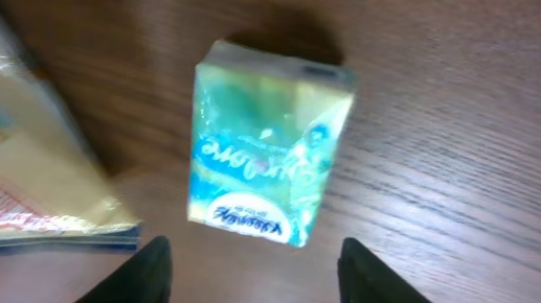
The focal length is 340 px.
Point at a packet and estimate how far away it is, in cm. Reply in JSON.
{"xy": [273, 99], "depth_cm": 11.0}
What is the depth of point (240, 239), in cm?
18.4
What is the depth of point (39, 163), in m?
0.136
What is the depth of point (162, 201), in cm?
17.9
